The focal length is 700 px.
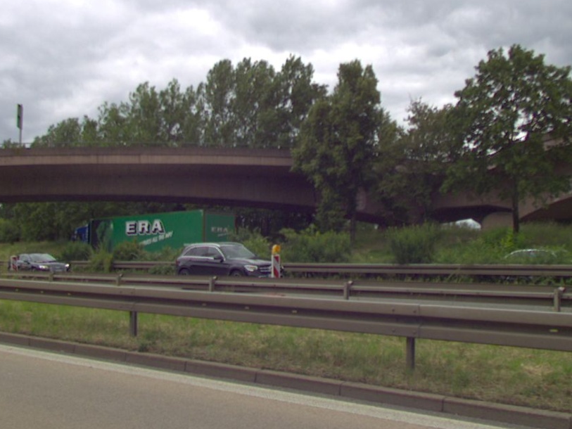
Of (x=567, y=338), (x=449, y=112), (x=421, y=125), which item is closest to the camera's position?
(x=567, y=338)

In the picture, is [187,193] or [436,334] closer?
[436,334]

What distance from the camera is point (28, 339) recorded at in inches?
376

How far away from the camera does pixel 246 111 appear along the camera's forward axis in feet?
243

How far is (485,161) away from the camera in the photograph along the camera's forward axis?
141 ft

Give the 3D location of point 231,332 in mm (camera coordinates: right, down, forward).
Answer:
(-750, 1546, 9392)

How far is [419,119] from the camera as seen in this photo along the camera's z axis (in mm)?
44979

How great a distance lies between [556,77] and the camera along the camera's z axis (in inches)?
1562

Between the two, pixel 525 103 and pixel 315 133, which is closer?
pixel 525 103

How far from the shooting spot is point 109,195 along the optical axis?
5384cm

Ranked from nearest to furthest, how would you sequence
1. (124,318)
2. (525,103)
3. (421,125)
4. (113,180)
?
(124,318), (525,103), (421,125), (113,180)

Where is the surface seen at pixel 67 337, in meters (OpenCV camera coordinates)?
(-3.04, 1.67, 9.51)

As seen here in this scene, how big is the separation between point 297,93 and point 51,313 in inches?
2469

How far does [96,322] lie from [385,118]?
40.5 metres

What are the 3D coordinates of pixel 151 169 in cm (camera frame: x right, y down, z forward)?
(-1013, -325, 5213)

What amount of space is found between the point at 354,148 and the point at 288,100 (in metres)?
25.5

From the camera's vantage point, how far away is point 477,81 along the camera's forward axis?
41684mm

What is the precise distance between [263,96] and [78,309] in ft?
211

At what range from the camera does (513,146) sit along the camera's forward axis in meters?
41.8

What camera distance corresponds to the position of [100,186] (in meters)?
53.7

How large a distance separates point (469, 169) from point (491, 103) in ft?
14.0

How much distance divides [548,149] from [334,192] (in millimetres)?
15099

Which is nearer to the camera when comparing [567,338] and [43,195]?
[567,338]
